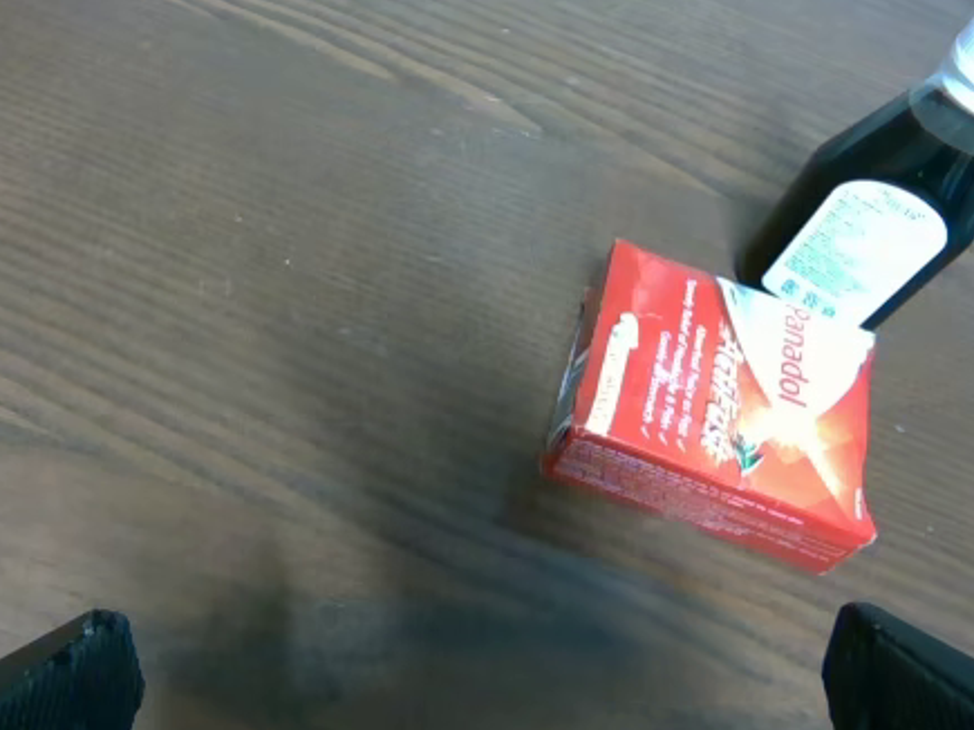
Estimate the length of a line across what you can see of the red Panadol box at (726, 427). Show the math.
Physical size ≈ 7.1 cm
Opposite edges: (692, 522), (773, 299)
Size in the image = √((773 - 692)² + (522 - 299)²) = 237 px
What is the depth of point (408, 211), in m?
0.255
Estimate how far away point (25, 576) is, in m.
0.175
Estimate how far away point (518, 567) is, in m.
0.198
